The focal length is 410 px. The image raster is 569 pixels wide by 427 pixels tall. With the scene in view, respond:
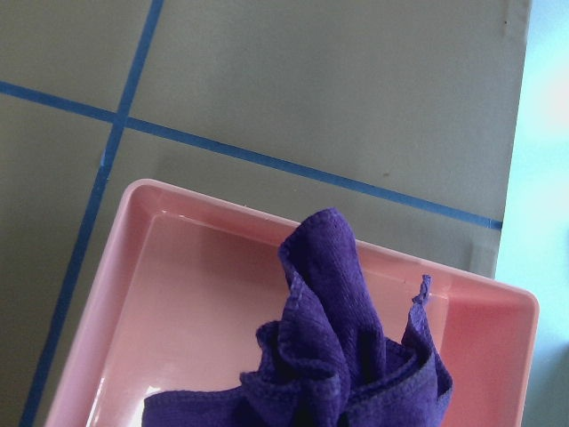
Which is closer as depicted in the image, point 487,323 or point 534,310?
point 534,310

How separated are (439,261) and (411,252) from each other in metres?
0.034

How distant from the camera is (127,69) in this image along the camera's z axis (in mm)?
377

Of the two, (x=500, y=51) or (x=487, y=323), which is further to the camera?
(x=500, y=51)

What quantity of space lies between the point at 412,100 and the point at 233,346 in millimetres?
308

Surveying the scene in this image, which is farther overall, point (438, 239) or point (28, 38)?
point (438, 239)

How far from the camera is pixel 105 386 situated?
1.119 ft

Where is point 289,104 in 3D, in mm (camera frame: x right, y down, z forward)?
(4, -107, 408)

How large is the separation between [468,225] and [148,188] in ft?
1.082

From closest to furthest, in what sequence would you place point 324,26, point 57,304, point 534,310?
1. point 534,310
2. point 57,304
3. point 324,26

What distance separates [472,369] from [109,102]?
40.1cm

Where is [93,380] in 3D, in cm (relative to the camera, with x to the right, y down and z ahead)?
(-15.0, 13.1, 32.0)

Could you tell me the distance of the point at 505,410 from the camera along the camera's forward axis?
319 mm

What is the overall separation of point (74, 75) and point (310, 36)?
0.750ft

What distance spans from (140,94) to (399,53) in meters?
0.271

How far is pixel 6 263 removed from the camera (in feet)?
1.113

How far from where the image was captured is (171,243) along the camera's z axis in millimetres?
366

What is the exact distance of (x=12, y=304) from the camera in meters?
0.337

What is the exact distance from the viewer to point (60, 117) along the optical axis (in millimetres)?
360

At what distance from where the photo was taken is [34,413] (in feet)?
1.091

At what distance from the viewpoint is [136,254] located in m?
0.347

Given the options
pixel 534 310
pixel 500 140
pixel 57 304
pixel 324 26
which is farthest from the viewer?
pixel 500 140

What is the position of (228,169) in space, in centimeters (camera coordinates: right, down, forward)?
(-5.4, -4.0, 38.8)
